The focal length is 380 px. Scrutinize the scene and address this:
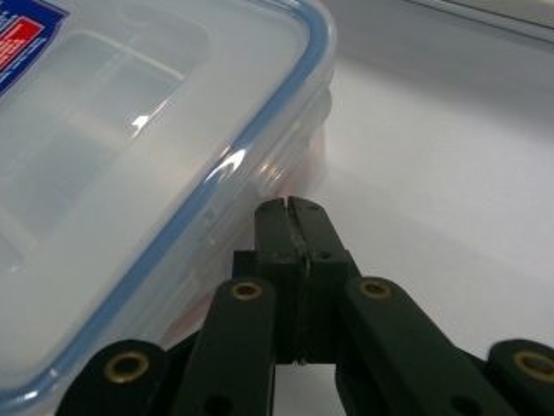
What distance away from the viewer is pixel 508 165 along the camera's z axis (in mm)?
145

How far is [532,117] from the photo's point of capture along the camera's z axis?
0.495 ft

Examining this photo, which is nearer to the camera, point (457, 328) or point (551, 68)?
point (457, 328)

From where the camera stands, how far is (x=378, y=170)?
0.15m

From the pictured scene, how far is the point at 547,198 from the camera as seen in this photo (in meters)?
0.14

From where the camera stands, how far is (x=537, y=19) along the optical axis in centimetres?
15.5

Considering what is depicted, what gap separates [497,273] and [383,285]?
77mm

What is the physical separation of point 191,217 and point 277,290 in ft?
0.10

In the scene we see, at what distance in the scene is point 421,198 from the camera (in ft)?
0.48

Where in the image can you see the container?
(61, 174)

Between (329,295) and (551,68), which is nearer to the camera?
(329,295)

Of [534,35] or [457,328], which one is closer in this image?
[457,328]

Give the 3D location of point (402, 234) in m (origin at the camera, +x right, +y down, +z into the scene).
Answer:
(0.046, 0.010, 0.142)

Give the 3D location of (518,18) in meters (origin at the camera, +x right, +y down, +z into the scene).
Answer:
(0.099, -0.078, 0.159)

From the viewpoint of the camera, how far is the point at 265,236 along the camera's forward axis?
0.303ft

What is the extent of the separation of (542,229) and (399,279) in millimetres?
52

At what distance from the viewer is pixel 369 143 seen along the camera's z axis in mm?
158

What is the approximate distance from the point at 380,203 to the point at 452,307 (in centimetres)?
4.4
